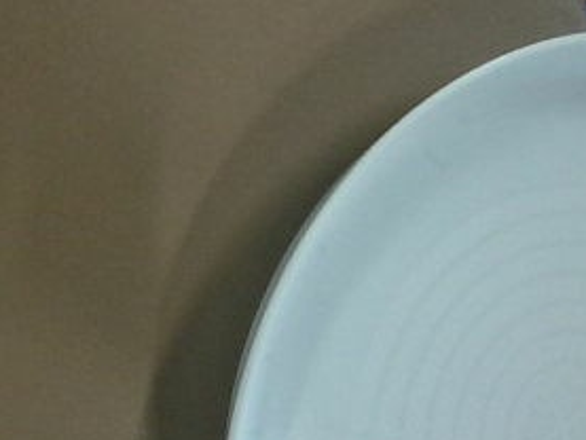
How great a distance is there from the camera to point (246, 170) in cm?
20.2

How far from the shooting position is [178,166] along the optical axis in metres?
0.196

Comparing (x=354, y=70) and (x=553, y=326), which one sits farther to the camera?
(x=553, y=326)

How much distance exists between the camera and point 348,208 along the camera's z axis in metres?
0.199

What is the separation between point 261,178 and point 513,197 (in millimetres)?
62

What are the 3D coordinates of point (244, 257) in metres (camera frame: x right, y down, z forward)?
(-0.010, 0.008, 0.205)

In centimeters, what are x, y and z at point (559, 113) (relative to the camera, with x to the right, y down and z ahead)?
(6.1, -2.4, 22.7)

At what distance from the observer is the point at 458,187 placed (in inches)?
8.69

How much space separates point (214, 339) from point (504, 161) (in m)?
0.077

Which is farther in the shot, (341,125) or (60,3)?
(341,125)

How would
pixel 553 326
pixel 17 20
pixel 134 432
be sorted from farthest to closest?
pixel 553 326, pixel 134 432, pixel 17 20

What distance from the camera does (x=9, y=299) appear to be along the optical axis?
0.185 meters

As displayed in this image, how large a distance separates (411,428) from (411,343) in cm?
1.9

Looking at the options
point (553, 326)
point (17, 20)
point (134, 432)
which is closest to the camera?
point (17, 20)

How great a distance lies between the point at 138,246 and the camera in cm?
19.5

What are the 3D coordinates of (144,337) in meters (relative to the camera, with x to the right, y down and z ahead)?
(-0.030, 0.023, 0.198)

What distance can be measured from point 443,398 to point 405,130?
67 millimetres

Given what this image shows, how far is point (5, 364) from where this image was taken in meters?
0.186

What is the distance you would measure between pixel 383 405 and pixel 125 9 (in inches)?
4.03

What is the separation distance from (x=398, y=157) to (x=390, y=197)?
1.1 centimetres

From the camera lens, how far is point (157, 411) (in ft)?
0.660

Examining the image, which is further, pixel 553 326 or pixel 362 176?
pixel 553 326

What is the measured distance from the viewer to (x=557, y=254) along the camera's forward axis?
0.237 m
